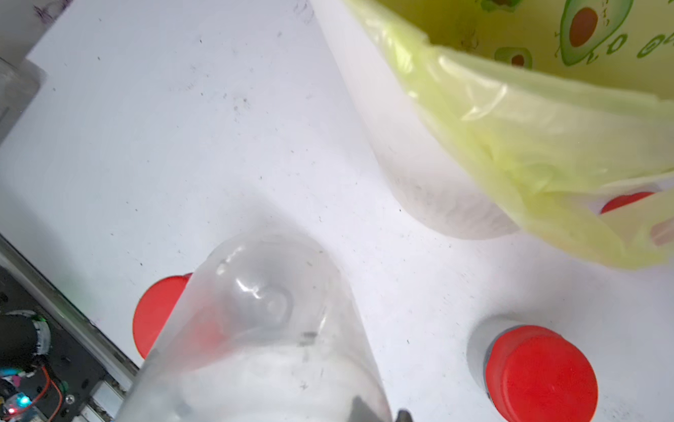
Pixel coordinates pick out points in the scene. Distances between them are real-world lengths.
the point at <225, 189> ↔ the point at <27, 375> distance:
28.2 centimetres.
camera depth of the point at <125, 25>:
51.5 centimetres.
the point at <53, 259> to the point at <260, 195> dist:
26.2 centimetres.
